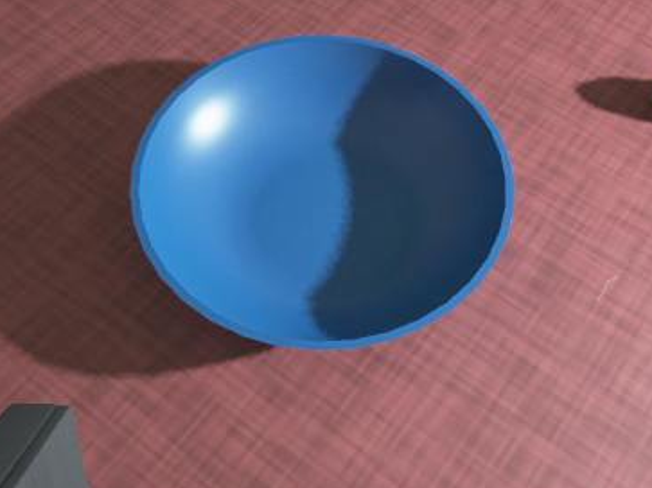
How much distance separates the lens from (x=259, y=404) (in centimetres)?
22.8

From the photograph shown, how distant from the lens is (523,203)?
0.890 ft

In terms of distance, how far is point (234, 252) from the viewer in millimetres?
254

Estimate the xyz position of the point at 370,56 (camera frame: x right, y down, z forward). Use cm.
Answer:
(1.8, -7.4, 27.4)

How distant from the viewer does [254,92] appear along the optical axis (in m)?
0.276

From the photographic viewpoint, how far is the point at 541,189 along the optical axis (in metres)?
0.275

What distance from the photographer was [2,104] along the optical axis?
0.975 feet

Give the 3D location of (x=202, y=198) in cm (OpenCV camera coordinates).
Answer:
(-4.7, -1.7, 26.1)

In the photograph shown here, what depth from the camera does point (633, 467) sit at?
0.216m

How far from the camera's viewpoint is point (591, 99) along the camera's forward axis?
0.300 meters
